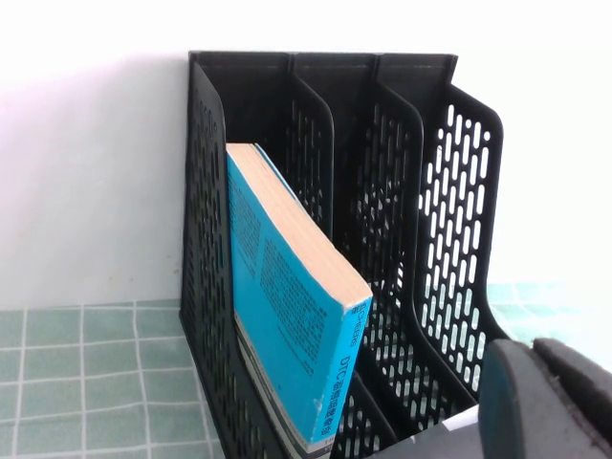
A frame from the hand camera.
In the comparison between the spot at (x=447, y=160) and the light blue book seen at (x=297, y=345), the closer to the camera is the light blue book seen at (x=297, y=345).
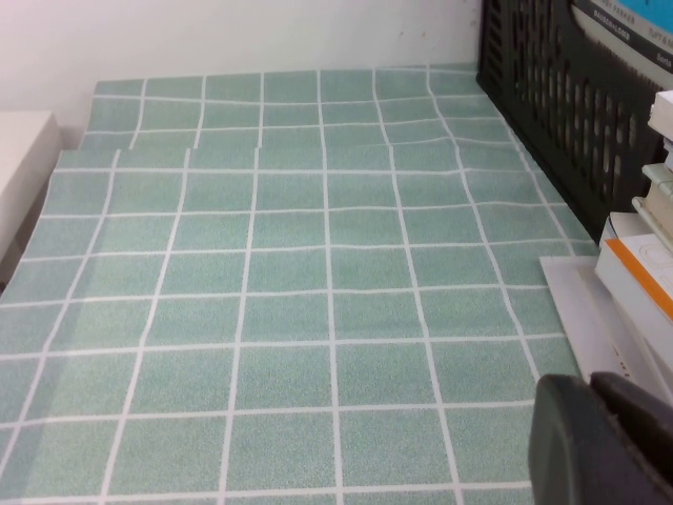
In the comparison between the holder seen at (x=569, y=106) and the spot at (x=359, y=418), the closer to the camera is the spot at (x=359, y=418).
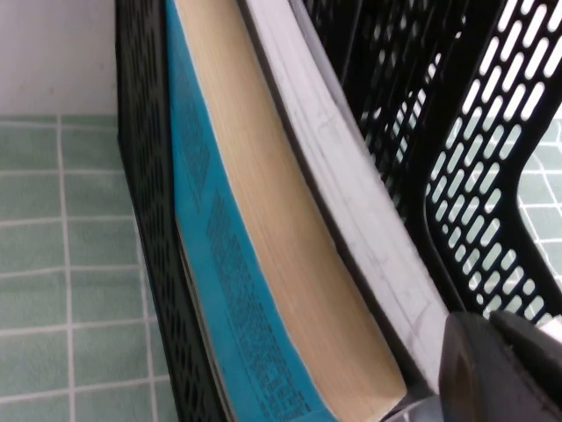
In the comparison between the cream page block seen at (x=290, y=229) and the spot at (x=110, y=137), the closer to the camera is the cream page block seen at (x=290, y=229).
